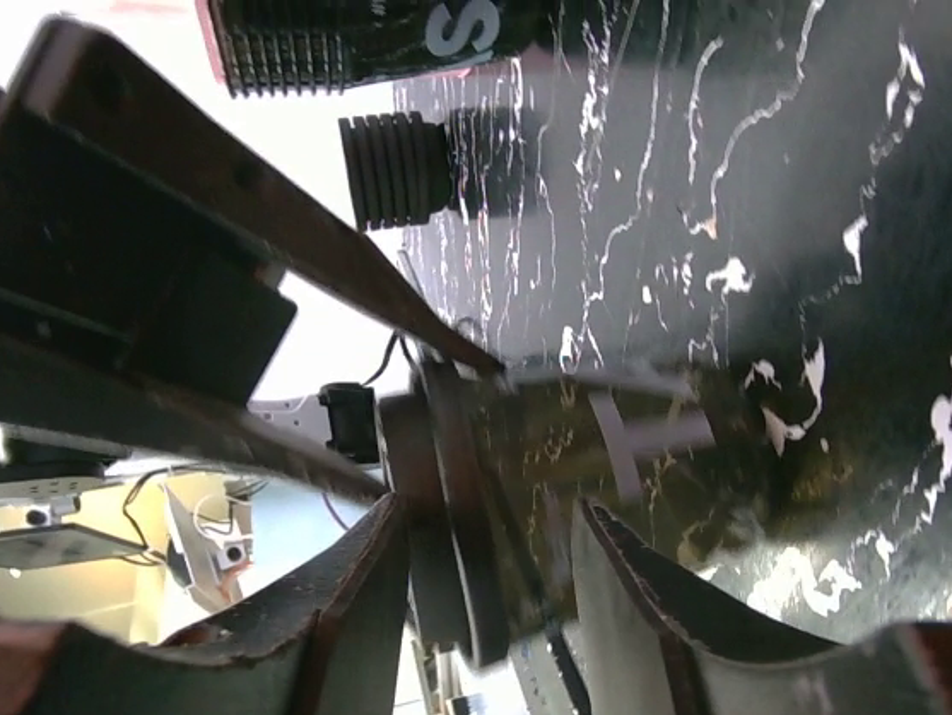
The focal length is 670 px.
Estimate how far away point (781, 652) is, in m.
0.04
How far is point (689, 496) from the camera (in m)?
0.17
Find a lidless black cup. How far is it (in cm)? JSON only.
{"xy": [277, 47], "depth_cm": 25.8}
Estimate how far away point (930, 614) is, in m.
0.15
